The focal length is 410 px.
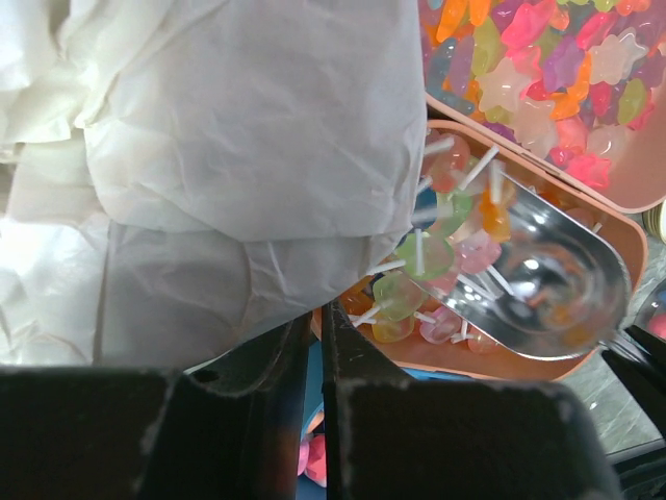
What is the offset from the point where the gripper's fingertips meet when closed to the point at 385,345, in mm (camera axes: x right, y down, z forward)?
(31, 26, 41)

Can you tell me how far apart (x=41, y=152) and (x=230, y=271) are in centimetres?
3.4

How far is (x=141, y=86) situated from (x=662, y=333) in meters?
0.377

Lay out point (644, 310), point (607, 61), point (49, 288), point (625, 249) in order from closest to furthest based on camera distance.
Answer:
point (49, 288) < point (607, 61) < point (625, 249) < point (644, 310)

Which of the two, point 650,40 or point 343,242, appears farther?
point 650,40

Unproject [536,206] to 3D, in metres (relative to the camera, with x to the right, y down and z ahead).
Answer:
(0.086, -0.019, 0.171)

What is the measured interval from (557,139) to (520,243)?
0.188 feet

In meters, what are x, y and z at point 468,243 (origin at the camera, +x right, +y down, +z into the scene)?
(0.062, -0.004, 0.182)

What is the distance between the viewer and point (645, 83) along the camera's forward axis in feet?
0.671

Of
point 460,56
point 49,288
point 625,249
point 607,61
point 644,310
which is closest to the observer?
point 49,288

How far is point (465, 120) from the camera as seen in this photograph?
0.145 metres

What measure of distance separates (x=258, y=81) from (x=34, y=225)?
0.119 feet

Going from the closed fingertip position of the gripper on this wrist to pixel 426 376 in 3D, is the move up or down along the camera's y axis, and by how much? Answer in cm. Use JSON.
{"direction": "down", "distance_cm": 4.2}

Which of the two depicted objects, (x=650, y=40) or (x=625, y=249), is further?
(x=625, y=249)

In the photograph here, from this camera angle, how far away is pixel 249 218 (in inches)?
2.44

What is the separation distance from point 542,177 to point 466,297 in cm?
6.1

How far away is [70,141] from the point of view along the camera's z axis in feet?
0.212

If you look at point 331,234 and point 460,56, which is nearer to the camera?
point 331,234

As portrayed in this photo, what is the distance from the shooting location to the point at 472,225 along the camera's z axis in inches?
7.10

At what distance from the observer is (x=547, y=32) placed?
0.546ft

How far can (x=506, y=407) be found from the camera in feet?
0.107

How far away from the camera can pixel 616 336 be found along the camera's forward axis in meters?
0.163

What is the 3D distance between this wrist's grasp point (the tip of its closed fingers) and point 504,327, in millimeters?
93

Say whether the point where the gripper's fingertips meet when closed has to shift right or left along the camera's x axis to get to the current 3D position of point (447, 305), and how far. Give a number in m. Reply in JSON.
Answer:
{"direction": "right", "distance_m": 0.060}

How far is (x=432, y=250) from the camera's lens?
0.180 m

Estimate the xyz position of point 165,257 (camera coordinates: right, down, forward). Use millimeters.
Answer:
(-25, 1, 62)
